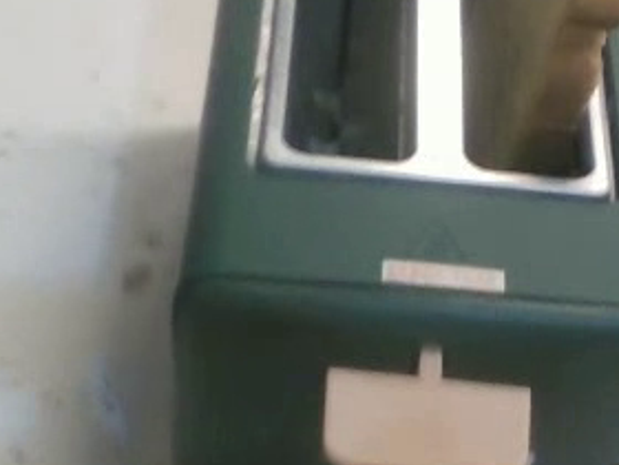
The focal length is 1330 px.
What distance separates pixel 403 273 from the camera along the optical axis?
0.322m

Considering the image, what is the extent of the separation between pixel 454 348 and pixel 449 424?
0.022 m

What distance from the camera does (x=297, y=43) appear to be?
0.381 meters

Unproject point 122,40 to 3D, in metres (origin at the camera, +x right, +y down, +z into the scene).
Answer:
(-0.080, -0.082, 0.597)

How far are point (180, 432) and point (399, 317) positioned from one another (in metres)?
0.079

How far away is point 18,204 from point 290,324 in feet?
0.786

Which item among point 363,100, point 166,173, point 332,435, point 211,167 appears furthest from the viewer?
point 166,173

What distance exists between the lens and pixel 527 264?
32.7 cm

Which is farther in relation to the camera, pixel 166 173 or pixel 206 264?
pixel 166 173

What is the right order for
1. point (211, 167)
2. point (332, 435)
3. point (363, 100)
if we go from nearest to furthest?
point (332, 435), point (211, 167), point (363, 100)

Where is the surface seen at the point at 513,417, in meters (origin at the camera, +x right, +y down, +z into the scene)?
(0.049, 0.044, 0.313)

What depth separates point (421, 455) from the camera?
0.306 m

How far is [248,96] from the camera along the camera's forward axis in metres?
0.356

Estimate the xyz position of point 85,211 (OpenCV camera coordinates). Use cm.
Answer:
(-8.7, -0.8, 53.2)

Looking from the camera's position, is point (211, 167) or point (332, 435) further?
point (211, 167)

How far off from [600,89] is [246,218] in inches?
4.35

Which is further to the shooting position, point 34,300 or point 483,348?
point 34,300

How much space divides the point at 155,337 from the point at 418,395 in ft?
0.648

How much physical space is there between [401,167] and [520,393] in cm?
6.7

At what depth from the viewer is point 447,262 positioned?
0.325m

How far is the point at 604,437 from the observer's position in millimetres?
351

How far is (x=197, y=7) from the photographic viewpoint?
61.6cm

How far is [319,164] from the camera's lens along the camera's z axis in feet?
1.123
